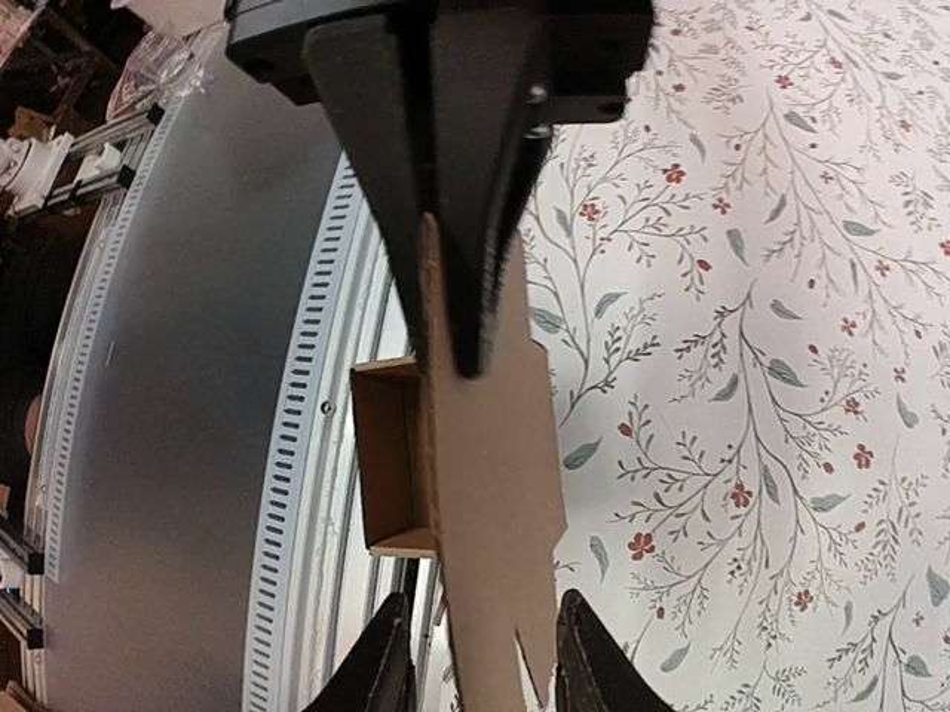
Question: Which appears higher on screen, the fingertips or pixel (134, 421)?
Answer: pixel (134, 421)

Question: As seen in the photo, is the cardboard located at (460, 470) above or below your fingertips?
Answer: above

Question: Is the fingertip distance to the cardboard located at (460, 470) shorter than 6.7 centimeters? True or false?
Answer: true

